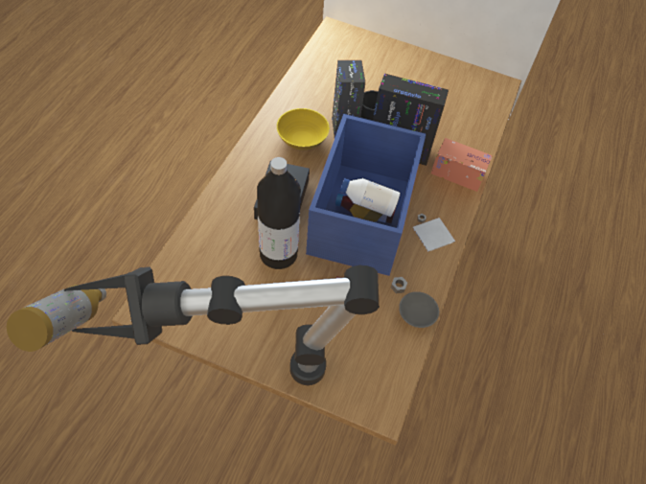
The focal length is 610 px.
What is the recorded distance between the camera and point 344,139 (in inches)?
58.77

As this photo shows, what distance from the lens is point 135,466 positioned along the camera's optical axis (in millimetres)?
1872

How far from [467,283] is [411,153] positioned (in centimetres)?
98.4

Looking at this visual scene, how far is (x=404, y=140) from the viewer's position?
1441 mm

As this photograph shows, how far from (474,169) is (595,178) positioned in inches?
56.67

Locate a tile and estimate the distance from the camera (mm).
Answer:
(433, 234), 1464 mm

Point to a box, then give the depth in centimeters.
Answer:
(461,164), 150.5 centimeters

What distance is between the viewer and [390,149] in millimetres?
1477

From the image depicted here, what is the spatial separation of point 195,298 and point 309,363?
284mm

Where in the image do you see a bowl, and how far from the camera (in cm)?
[303,128], 163.3 cm

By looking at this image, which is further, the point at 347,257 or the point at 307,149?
the point at 307,149

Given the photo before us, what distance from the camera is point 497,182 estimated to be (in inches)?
102.97

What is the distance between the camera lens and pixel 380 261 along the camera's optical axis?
4.446 feet

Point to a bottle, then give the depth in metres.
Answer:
(371, 195), 1.299 metres

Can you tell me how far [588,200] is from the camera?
2.590 meters

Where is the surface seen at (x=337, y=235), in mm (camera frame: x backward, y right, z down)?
(-1319, 32, -15)

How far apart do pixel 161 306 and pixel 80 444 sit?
116.8cm

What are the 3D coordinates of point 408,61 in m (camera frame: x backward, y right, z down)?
(-1.826, 0.259, -0.543)

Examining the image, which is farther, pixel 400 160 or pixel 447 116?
pixel 447 116

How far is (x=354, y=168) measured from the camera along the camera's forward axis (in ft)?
5.141

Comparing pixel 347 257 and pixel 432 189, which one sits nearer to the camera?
pixel 347 257
